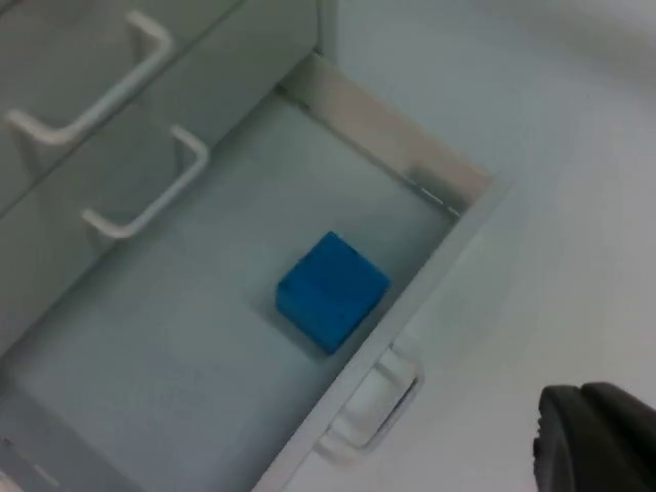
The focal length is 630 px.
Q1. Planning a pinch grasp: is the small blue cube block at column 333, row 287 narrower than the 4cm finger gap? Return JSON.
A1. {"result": false}

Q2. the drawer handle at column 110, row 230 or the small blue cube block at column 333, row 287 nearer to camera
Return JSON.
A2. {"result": "drawer handle"}

